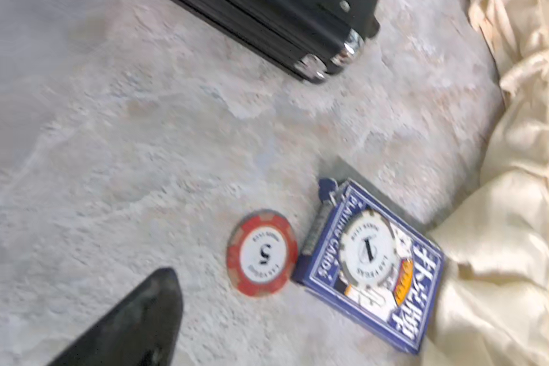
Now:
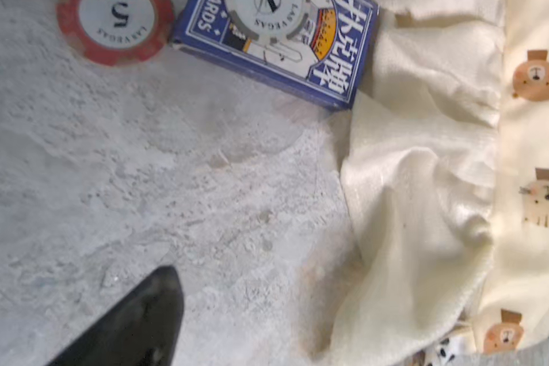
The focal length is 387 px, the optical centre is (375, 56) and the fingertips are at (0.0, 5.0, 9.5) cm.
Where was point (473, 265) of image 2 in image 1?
out of view
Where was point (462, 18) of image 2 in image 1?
[515, 278]
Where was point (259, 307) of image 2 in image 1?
out of view
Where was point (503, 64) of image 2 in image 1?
out of view
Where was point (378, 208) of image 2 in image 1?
out of view
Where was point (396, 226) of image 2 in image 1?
out of view
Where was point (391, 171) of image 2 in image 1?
out of view
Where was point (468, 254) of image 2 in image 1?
out of view
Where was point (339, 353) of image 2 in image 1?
out of view
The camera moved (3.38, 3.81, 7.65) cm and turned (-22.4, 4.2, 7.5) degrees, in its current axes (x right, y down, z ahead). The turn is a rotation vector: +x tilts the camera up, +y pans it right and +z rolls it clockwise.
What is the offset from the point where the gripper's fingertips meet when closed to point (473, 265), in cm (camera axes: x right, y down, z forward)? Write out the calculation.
Match in image 1: out of view, so can't triangulate
Depth ≈ 21.3 cm
Right of the camera ≈ 5.4 cm
Down from the camera ≈ 10.8 cm
Offset = (right, down, depth) − fingertips = (5.4, 10.8, 21.3) − (0.0, 5.0, 9.5) = (5.4, 5.8, 11.8) cm
Between the fingers? no
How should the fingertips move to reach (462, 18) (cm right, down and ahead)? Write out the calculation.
Match in image 1: (515, 278)
Lens distortion: small, but non-square pixels can throw off triangulation
Depth ≈ 22.9 cm
Right of the camera ≈ 5.2 cm
Down from the camera ≈ -2.1 cm
Offset = (right, down, depth) − fingertips = (5.2, -2.1, 22.9) − (0.0, 5.0, 9.5) = (5.2, -7.1, 13.4) cm
Between the fingers? no
